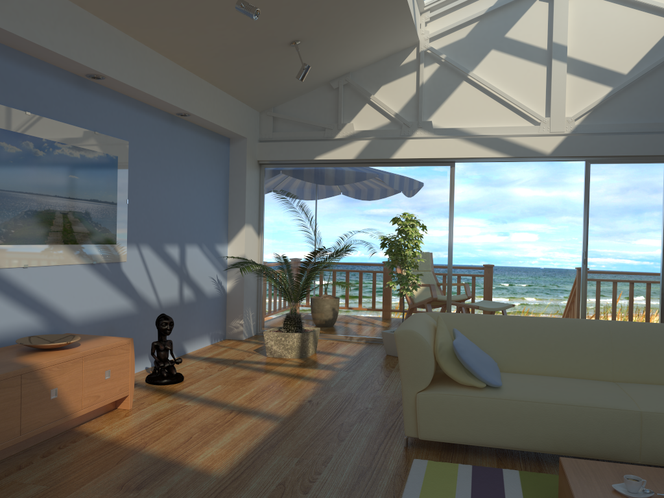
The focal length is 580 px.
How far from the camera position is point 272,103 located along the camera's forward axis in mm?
6424

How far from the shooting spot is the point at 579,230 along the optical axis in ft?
38.8

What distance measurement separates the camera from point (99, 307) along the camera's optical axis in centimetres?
420

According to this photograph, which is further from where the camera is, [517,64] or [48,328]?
[517,64]

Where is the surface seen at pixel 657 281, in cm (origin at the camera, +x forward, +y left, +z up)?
(558, -316, -31)

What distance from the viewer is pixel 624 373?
3368 mm

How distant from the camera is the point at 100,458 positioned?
2883 mm

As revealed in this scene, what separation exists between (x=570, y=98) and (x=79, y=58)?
455 cm

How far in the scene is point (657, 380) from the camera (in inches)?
131

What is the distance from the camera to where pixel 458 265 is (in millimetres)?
12441

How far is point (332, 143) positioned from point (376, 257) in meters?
1.34

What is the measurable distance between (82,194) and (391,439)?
2.63 m

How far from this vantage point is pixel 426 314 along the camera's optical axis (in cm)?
376

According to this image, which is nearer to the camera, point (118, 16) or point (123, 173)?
point (118, 16)

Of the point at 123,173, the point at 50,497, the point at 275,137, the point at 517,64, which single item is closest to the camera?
the point at 50,497

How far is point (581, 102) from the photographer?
5.76 metres

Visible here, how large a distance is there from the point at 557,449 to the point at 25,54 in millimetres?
3729

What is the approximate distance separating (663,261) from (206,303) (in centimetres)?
451

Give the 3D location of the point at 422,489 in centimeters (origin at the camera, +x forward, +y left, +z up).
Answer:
(257, -40, -108)

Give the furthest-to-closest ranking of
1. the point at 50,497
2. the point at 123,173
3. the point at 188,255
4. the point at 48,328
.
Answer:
the point at 188,255, the point at 123,173, the point at 48,328, the point at 50,497

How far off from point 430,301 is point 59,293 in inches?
147

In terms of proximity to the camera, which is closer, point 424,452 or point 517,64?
point 424,452

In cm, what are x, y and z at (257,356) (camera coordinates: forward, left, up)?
(541, 70, -102)
